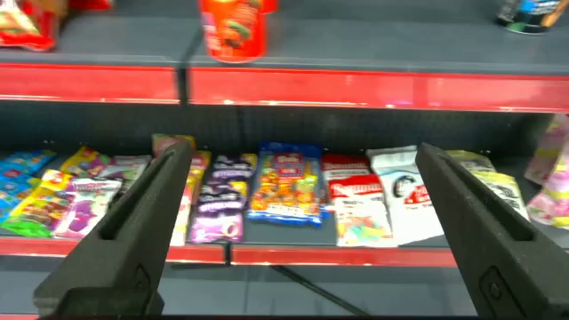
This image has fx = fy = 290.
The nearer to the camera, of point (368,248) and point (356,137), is point (368,248).
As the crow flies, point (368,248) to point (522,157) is 21 inches.
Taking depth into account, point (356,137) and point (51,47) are 25 inches apart.
